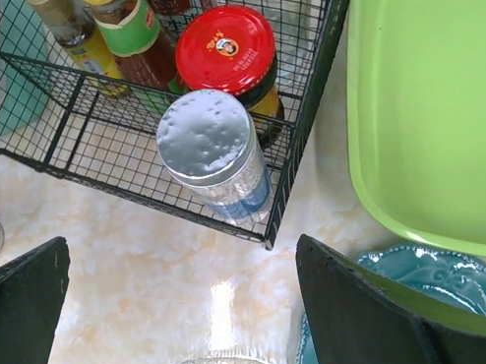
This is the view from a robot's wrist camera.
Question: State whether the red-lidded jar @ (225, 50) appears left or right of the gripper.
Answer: right

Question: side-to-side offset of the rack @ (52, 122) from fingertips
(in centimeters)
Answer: 16.9 cm to the left

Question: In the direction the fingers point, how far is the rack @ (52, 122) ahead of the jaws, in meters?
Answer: 0.291 m

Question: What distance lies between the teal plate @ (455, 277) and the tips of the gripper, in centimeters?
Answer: 29.0 cm

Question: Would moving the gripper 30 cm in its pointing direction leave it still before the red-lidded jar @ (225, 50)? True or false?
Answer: false

